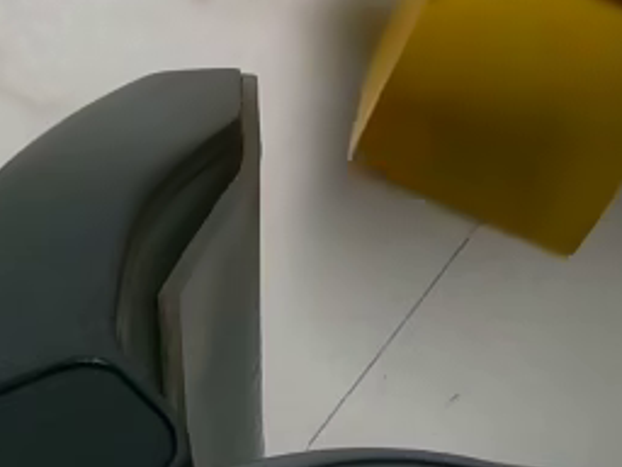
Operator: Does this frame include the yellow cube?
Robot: yes
